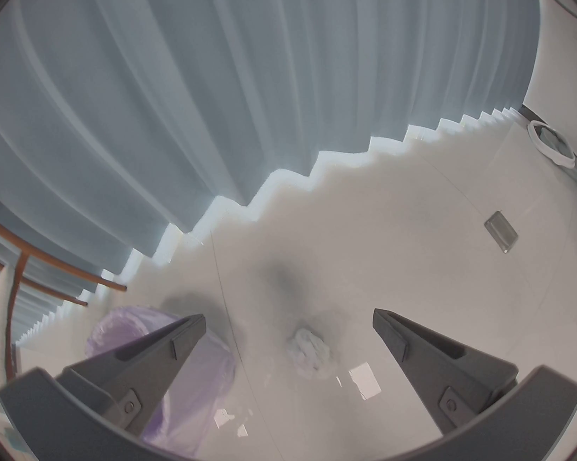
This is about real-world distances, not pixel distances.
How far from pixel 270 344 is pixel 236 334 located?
3.50 inches

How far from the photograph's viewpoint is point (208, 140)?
34.0 centimetres

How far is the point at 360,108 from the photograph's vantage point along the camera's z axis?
44.0cm

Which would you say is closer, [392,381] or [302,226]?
[392,381]

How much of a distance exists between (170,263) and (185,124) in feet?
1.378

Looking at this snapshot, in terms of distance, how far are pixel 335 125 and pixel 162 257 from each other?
0.715m

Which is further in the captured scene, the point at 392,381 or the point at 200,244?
the point at 200,244

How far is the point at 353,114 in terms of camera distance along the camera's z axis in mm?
465

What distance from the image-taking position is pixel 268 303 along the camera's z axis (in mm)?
418

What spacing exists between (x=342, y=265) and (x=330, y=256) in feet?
0.125

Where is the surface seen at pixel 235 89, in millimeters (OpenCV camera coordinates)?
(-119, -312, 329)

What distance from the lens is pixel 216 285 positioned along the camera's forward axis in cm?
46.7

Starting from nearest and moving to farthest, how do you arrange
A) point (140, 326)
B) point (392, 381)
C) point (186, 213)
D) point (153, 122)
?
point (140, 326) < point (392, 381) < point (153, 122) < point (186, 213)

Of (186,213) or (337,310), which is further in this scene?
(186,213)

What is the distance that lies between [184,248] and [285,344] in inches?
16.54

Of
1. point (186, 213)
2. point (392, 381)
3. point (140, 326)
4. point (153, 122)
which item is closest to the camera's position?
point (140, 326)

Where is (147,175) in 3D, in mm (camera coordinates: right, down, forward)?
(-327, -126, 346)

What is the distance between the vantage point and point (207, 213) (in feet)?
1.907

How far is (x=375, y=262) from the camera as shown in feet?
1.347

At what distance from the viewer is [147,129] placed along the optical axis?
11.90 inches

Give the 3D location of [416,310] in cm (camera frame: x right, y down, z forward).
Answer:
(28.4, 18.0, 33.2)

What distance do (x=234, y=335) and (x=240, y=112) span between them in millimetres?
533

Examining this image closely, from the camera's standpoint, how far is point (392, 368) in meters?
0.284
